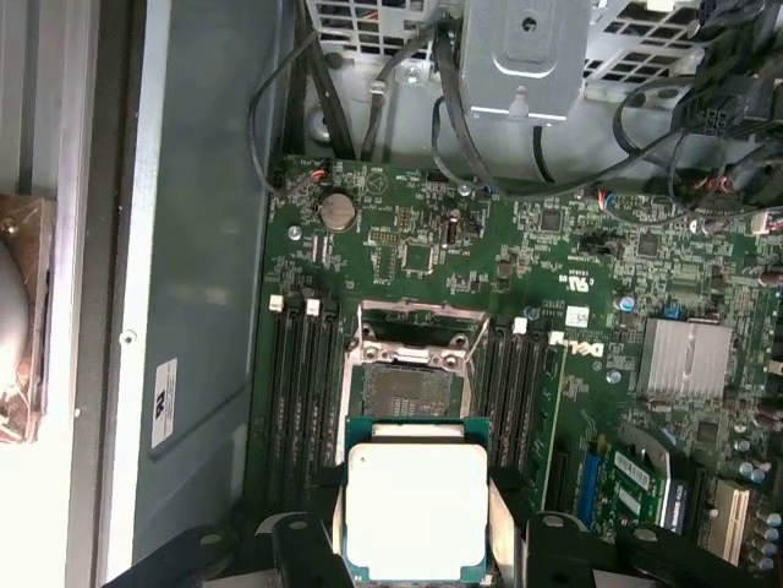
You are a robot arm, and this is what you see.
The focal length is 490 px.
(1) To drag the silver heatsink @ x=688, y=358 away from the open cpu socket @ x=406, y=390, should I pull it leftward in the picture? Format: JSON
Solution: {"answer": "no"}
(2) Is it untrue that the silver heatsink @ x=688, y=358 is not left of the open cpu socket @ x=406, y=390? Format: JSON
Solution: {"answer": "no"}
